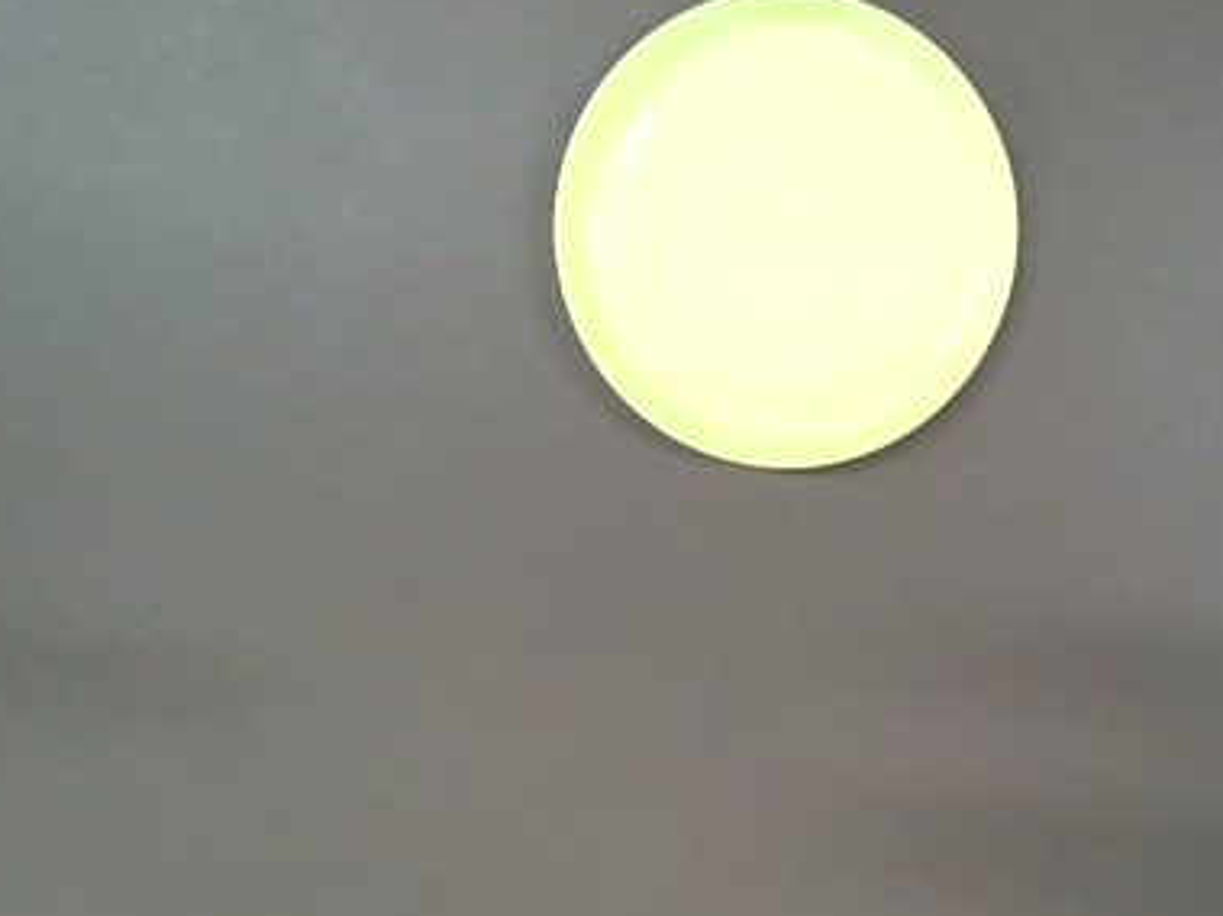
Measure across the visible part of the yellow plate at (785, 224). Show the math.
Physical span ≈ 18.5 cm
Edges: (556, 227), (1014, 227)
Span in the image = 1014 - 556 = 458 px
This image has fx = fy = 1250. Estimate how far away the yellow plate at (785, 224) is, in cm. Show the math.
Depth = focal length * physical span / span in the image = 1250 * 18.5 / 458 = 50.5 cm
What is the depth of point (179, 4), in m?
0.497
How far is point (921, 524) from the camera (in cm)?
54.3
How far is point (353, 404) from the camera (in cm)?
53.1
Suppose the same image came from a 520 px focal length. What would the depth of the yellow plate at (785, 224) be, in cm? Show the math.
Depth = focal length * physical span / span in the image = 520 * 18.5 / 458 = 21.0 cm
